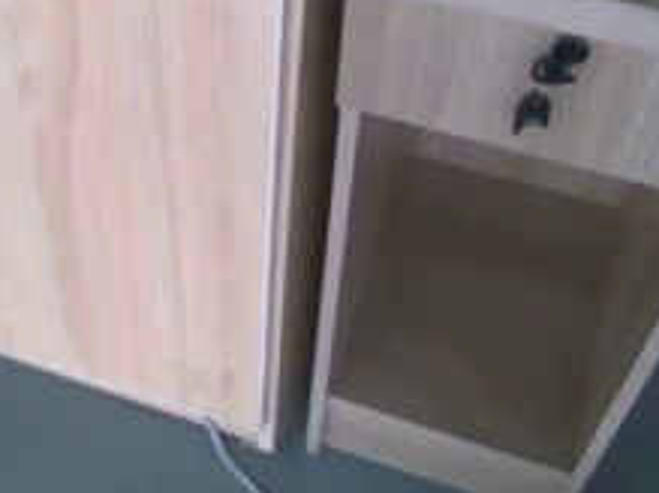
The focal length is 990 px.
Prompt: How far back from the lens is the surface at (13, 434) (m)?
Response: 1.095 m

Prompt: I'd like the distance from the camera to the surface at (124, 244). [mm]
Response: 865 mm

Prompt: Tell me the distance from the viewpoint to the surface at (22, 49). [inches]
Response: 28.4 in

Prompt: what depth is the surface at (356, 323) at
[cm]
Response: 107.4 cm

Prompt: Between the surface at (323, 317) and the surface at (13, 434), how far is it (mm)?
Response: 423 mm

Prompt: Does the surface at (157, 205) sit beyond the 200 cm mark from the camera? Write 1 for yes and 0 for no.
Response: 0

